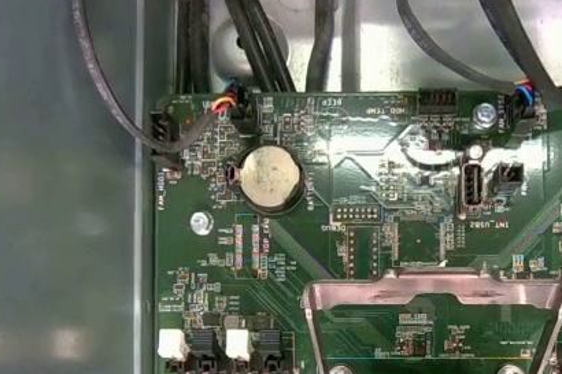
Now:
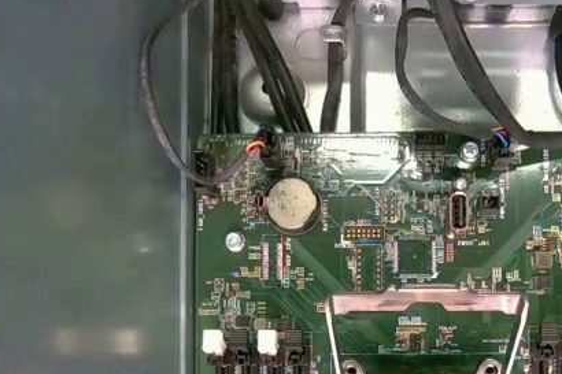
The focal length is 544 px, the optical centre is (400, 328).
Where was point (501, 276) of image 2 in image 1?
[522, 264]
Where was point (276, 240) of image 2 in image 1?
[251, 221]
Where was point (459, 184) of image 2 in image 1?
[473, 152]
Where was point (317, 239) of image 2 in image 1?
[301, 219]
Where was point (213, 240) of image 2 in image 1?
[175, 221]
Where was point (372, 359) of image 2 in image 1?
[367, 365]
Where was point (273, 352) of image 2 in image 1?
[246, 357]
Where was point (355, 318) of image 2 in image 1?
[346, 315]
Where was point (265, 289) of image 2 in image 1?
[238, 281]
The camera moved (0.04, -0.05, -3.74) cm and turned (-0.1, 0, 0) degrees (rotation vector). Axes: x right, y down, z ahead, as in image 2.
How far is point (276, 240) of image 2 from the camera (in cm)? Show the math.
In image 1: (251, 221)
Lens distortion: small
Without the rotation = (251, 221) rotated by (0.1, 0, 0) degrees = (251, 220)
Shift in x = 251 − 276 = -25 px
Pixels from centre = 251 − 400 = -149 px
Depth = (focal length × move right − pixels from centre × move ahead) / shift = (544 × 0.04 − (-149) × (-3.74)) / (-25) = (21.76 − 557.26) / (-25) = -535.5 / (-25) = 21.4 cm
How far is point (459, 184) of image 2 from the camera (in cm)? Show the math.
In image 1: (473, 152)
Lens distortion: small
Without the rotation = (473, 152) rotated by (0.1, 0, 0) degrees = (473, 151)
Shift in y = 151 − 184 = -33 px
Pixels from centre = 151 − 328 = -177 px
Depth = (focal length × move down − pixels from centre × move ahead) / shift = (544 × (-0.05) − (-177) × (-3.74)) / (-33) = (-27.2 − 661.98) / (-33) = -689.18 / (-33) = 20.9 cm
